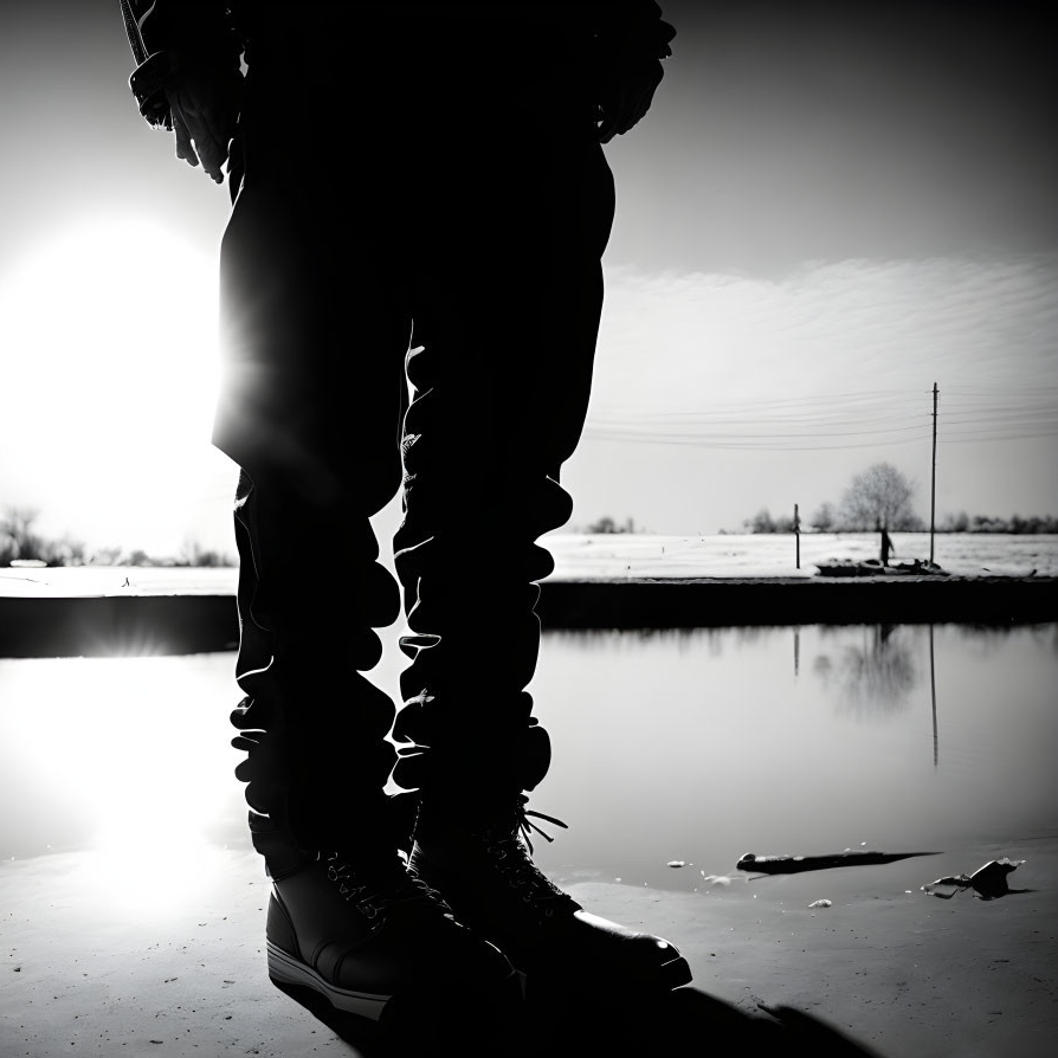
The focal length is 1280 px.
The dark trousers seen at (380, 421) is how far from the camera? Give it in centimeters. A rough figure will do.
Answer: 134
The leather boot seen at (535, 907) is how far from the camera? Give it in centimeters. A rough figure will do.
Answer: 134
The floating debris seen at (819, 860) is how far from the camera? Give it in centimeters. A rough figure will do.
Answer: 191
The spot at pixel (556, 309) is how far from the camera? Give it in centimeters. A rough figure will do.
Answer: 142
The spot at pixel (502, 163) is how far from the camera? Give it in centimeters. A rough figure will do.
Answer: 139
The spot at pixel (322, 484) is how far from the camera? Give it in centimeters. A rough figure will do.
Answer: 132
